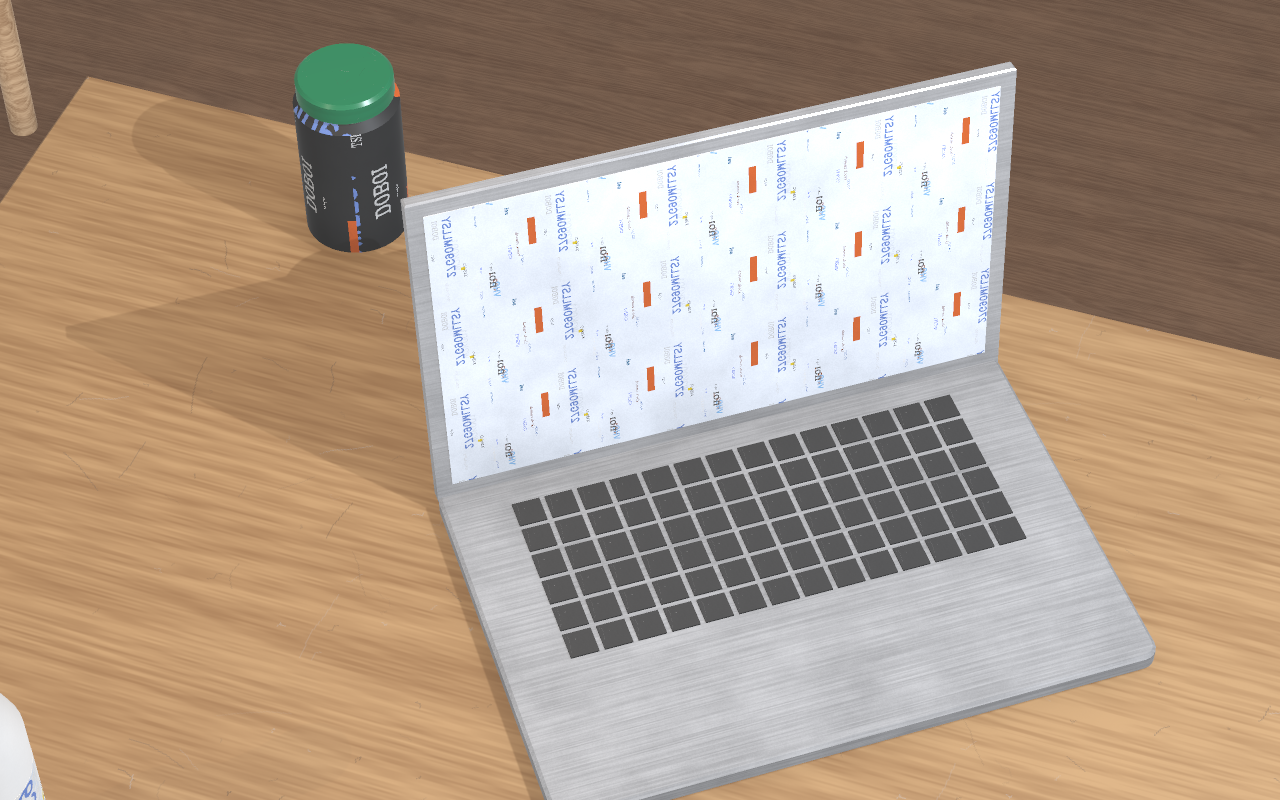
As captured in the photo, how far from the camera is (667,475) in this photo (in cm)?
158.5

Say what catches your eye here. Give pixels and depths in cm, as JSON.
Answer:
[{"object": "laptop", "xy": [752, 444], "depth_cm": 160.0}]

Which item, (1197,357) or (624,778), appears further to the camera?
(1197,357)

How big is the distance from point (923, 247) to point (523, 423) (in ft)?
0.796

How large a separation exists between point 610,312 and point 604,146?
4.562ft

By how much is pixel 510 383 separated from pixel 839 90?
1482 mm

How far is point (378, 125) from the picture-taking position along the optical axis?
1643 mm

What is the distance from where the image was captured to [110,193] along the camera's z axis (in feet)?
5.749

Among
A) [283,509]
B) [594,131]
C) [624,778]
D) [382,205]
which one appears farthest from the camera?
[594,131]

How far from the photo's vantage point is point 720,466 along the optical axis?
5.213ft

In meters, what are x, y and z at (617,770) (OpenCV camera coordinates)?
(-0.012, 0.191, 1.454)

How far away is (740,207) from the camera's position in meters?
1.508

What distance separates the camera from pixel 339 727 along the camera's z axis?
4.876 feet

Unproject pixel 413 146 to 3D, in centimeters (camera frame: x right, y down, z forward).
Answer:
(-23.3, -26.0, 289.9)

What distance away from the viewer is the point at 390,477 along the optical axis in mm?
1600

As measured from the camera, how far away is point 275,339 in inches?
65.77

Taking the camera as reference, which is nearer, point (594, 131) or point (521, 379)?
point (521, 379)

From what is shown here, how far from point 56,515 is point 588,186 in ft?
1.203
